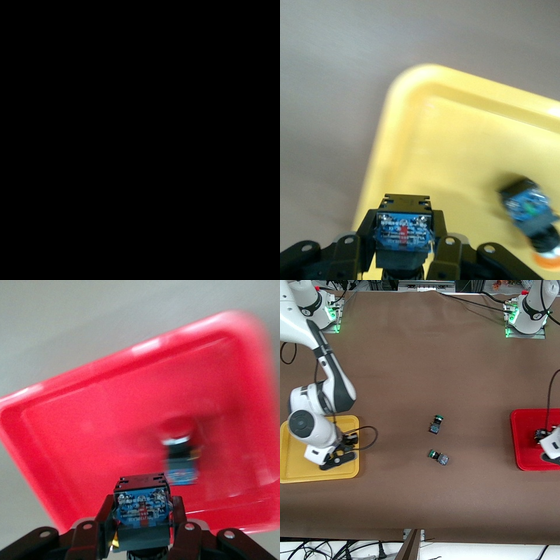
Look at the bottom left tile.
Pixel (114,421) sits 29.6 cm from the camera.
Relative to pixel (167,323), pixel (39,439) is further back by 9.8 cm.
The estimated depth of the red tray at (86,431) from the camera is 31.3 cm.
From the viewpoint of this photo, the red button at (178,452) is 29.3 cm away.
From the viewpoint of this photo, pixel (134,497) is 13.9 cm away.
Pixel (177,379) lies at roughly 25.5 cm from the camera.
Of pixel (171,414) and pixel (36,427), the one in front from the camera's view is pixel (171,414).
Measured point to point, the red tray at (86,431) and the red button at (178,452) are 12.7 cm apart.
